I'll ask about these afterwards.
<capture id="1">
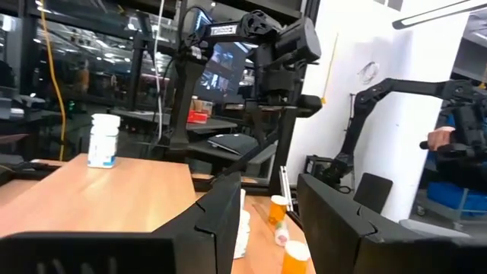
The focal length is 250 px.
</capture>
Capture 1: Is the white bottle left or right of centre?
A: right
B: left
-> B: left
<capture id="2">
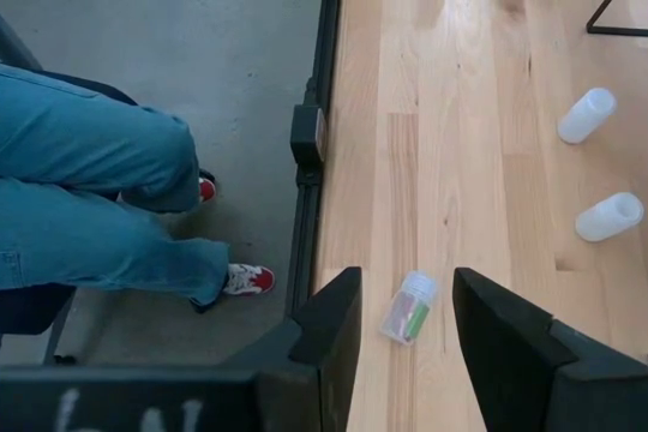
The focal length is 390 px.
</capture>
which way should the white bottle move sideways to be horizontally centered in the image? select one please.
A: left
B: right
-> A: left
